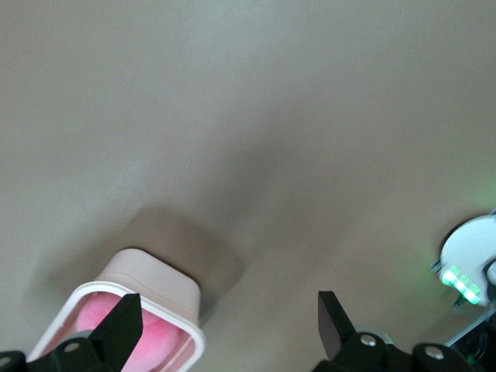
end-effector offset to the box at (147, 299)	Left: 0.150 m; down: 0.155 m; forward: 0.299 m.
